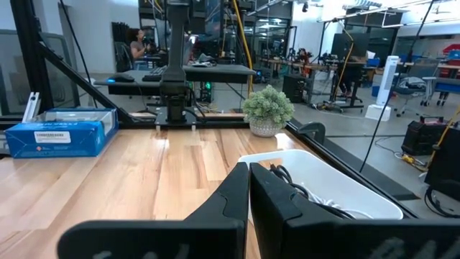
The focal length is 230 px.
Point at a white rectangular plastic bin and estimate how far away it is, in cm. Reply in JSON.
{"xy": [313, 175], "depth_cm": 40.9}
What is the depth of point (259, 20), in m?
4.645
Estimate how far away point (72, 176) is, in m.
0.450
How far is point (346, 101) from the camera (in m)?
4.240
